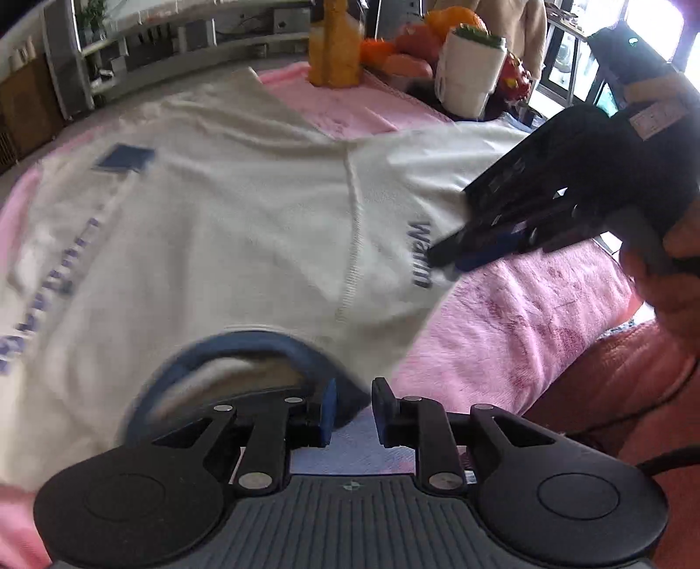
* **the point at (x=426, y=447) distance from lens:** 7 cm
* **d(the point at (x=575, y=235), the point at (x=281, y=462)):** 17 cm
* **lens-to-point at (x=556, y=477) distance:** 5 cm
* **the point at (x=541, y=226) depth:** 15 cm
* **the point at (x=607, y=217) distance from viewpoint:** 12 cm
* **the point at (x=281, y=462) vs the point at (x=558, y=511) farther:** the point at (x=281, y=462)
